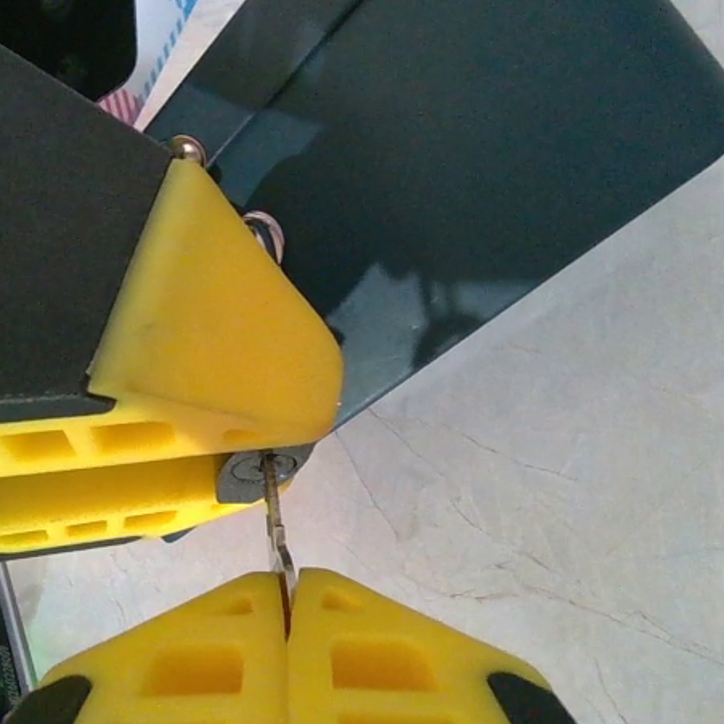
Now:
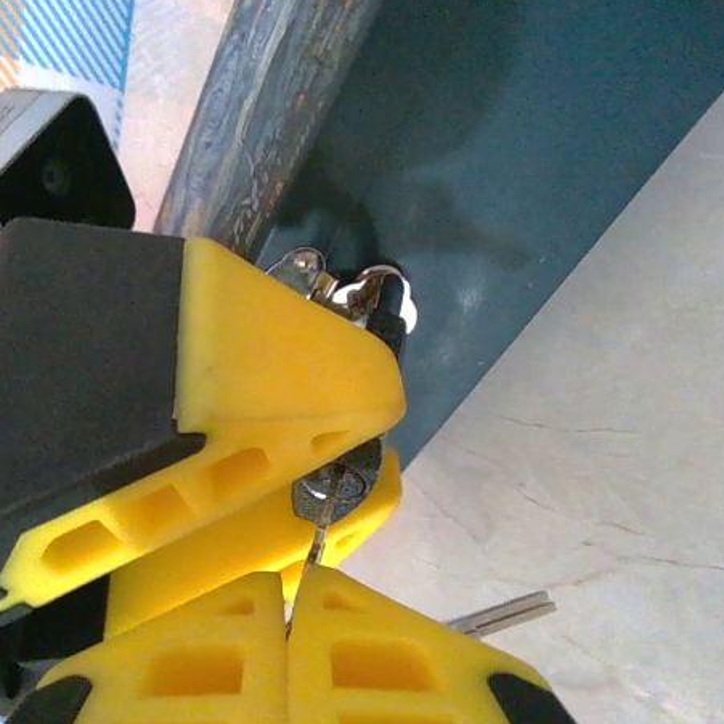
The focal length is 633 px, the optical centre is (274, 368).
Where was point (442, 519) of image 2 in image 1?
[370, 509]
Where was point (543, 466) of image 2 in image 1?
[484, 487]
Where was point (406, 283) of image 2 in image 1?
moved
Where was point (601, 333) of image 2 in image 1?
[579, 386]
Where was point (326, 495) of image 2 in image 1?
moved
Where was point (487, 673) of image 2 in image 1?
on the gripper
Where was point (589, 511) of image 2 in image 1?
[512, 538]
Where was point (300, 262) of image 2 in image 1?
moved
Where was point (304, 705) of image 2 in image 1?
on the gripper
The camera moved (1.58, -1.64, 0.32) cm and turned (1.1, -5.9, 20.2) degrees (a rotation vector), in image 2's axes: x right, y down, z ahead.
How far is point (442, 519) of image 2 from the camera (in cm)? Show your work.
In image 1: (370, 509)
Lens distortion: small
With the camera's turn undone = (370, 509) rotated by (-1.1, 5.9, -20.2) degrees = (484, 471)
Disparity in y = 471 - 519 = -48 px
Pixels from centre = 471 - 368 = 103 px
Depth = (focal length * move down - pixels from centre * move ahead) / disparity = (633 * (-1.64) - 103 * 0.32) / (-48) = (-1038.12 - 32.96) / (-48) = -1071.08 / (-48) = 22.3 cm
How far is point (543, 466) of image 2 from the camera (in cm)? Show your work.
In image 1: (484, 487)
Lens distortion: small
With the camera's turn undone = (484, 487) rotated by (-1.1, 5.9, -20.2) degrees = (591, 409)
Disparity in y = 409 - 466 = -57 px
Pixels from centre = 409 - 368 = 41 px
Depth = (focal length * move down - pixels from centre * move ahead) / disparity = (633 * (-1.64) - 41 * 0.32) / (-57) = (-1038.12 - 13.12) / (-57) = -1051.24 / (-57) = 18.4 cm
